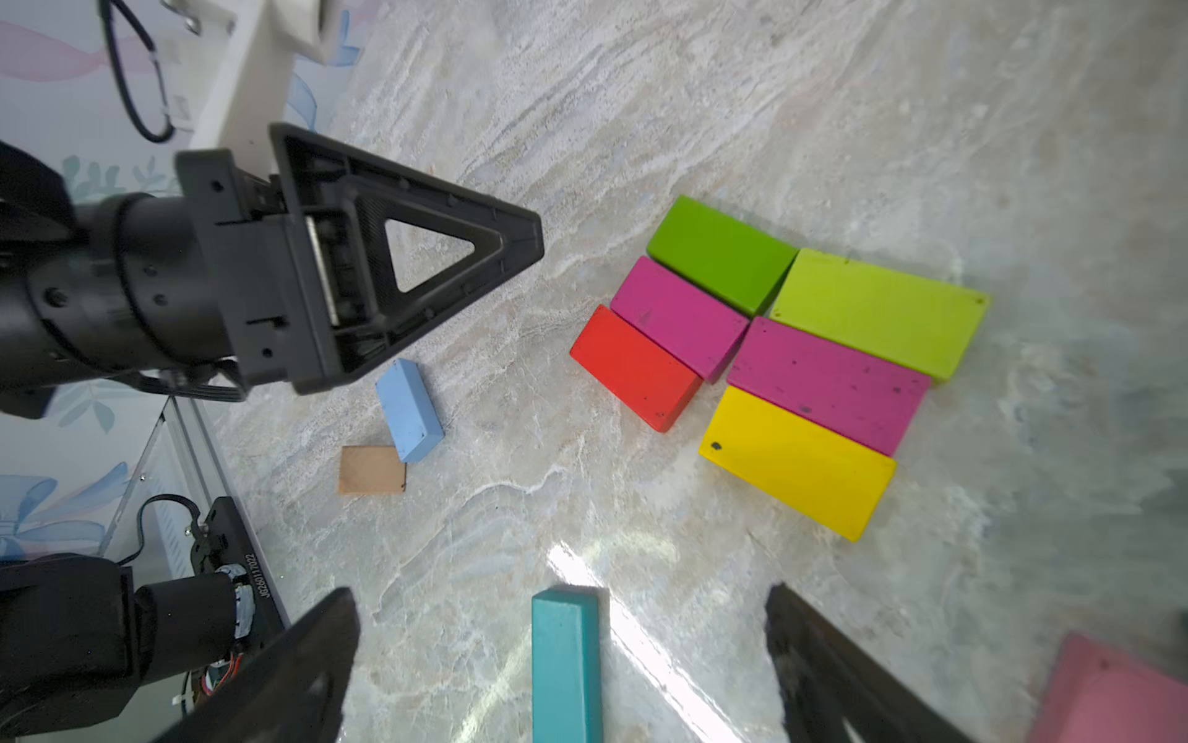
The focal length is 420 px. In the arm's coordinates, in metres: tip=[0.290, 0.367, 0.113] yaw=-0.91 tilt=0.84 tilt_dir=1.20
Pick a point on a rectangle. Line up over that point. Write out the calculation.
Rectangle: at (802, 462)
Going straight down, the gripper lands at: (686, 545)
Offset right in the picture ~ 0.048 m
Offset up in the picture ~ 0.032 m
Picture right, in the arm's axes = (cos(yaw), sin(yaw)) = (cos(-0.91), sin(-0.91)) = (0.614, -0.790)
Picture up, in the arm's axes = (-sin(yaw), cos(yaw)) = (0.790, 0.614)
Move = offset right * picture right + offset up * picture up = 0.048 * (0.614, -0.790) + 0.032 * (0.790, 0.614) = (0.055, -0.018) m
Target = tip + move = (0.290, 0.367) + (0.055, -0.018) = (0.345, 0.349) m
Distance to move = sqrt(0.055**2 + (-0.018)**2) = 0.058 m
Already lined up (within 0.02 m)? 0.058 >= 0.02, so no
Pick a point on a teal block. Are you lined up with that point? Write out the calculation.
Teal block: at (567, 672)
Going straight down, the gripper lands at: (686, 545)
Offset right in the picture ~ -0.052 m
Offset up in the picture ~ -0.052 m
Picture right, in the arm's axes = (cos(yaw), sin(yaw)) = (cos(-0.91), sin(-0.91)) = (0.614, -0.790)
Picture up, in the arm's axes = (-sin(yaw), cos(yaw)) = (0.790, 0.614)
Move = offset right * picture right + offset up * picture up = -0.052 * (0.614, -0.790) + (-0.052) * (0.790, 0.614) = (-0.073, 0.009) m
Target = tip + move = (0.290, 0.367) + (-0.073, 0.009) = (0.217, 0.376) m
Distance to move = sqrt((-0.073)**2 + 0.009**2) = 0.074 m
Lined up (within 0.02 m)? 0.074 >= 0.02, so no
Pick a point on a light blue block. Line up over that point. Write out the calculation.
Light blue block: at (410, 413)
Going straight down, the gripper lands at: (686, 545)
Offset right in the picture ~ -0.166 m
Offset up in the picture ~ 0.062 m
Picture right, in the arm's axes = (cos(yaw), sin(yaw)) = (cos(-0.91), sin(-0.91)) = (0.614, -0.790)
Picture up, in the arm's axes = (-sin(yaw), cos(yaw)) = (0.790, 0.614)
Move = offset right * picture right + offset up * picture up = -0.166 * (0.614, -0.790) + 0.062 * (0.790, 0.614) = (-0.053, 0.169) m
Target = tip + move = (0.290, 0.367) + (-0.053, 0.169) = (0.237, 0.536) m
Distance to move = sqrt((-0.053)**2 + 0.169**2) = 0.177 m
Already lined up (within 0.02 m)? 0.177 >= 0.02, so no
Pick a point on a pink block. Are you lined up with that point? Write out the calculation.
Pink block: at (666, 308)
Going straight down, the gripper lands at: (686, 545)
Offset right in the picture ~ 0.000 m
Offset up in the picture ~ 0.098 m
Picture right, in the arm's axes = (cos(yaw), sin(yaw)) = (cos(-0.91), sin(-0.91)) = (0.614, -0.790)
Picture up, in the arm's axes = (-sin(yaw), cos(yaw)) = (0.790, 0.614)
Move = offset right * picture right + offset up * picture up = 0.000 * (0.614, -0.790) + 0.098 * (0.790, 0.614) = (0.077, 0.060) m
Target = tip + move = (0.290, 0.367) + (0.077, 0.060) = (0.367, 0.427) m
Distance to move = sqrt(0.077**2 + 0.060**2) = 0.098 m
Lined up (within 0.02 m)? 0.098 >= 0.02, so no
